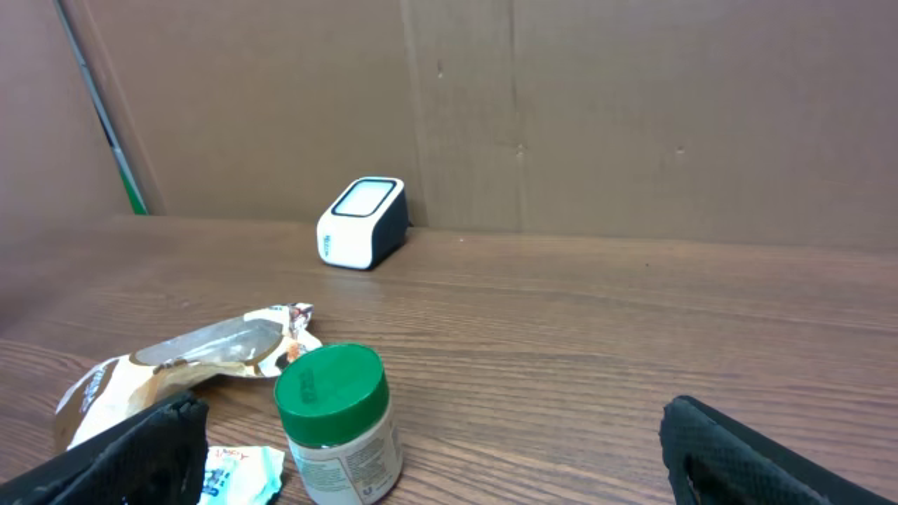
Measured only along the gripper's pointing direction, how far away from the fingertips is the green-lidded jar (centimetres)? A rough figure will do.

13

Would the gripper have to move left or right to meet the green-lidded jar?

left

